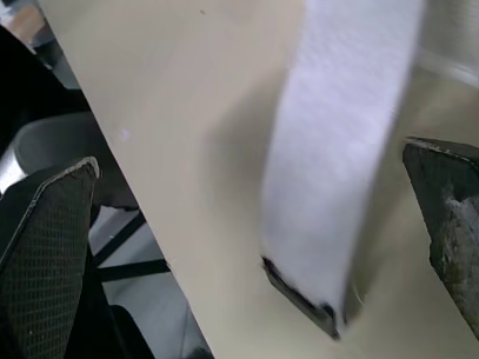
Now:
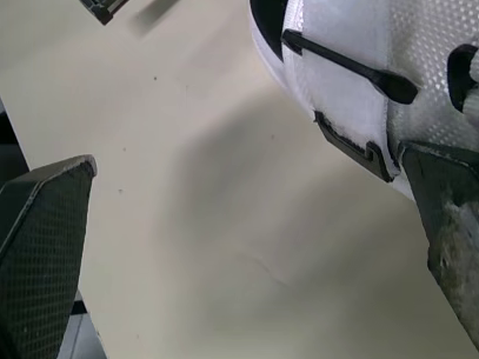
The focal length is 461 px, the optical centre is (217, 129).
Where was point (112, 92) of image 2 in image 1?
[159, 32]
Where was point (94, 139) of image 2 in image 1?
[146, 79]
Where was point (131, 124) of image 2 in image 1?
[178, 59]
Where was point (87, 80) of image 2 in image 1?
[136, 25]
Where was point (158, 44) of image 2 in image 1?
out of view
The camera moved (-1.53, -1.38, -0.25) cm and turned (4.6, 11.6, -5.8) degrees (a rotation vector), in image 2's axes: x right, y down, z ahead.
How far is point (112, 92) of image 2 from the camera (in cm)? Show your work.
Same point in image 1: (159, 32)
Lens distortion: small
With the camera's turn undone = (159, 32) rotated by (-4.6, -11.6, 5.8) degrees = (71, 56)
Disparity in x = 71 − 112 = -41 px
Pixels from centre = 71 − 217 = -146 px
Depth = (focal length × move right − pixels from centre × move ahead) ÷ disparity = (461 × (-1.53) − (-146) × (-0.25)) ÷ (-41) = (-705.33 − 36.5) ÷ (-41) = -741.83 ÷ (-41) = 18.1 cm
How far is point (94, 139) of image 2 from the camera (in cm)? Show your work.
Same point in image 1: (146, 79)
Lens distortion: small
With the camera's turn undone = (146, 79) rotated by (-4.6, -11.6, 5.8) degrees = (51, 103)
Disparity in x = 51 − 94 = -43 px
Pixels from centre = 51 − 217 = -166 px
Depth = (focal length × move right − pixels from centre × move ahead) ÷ disparity = (461 × (-1.53) − (-166) × (-0.25)) ÷ (-43) = (-705.33 − 41.5) ÷ (-43) = -746.83 ÷ (-43) = 17.4 cm
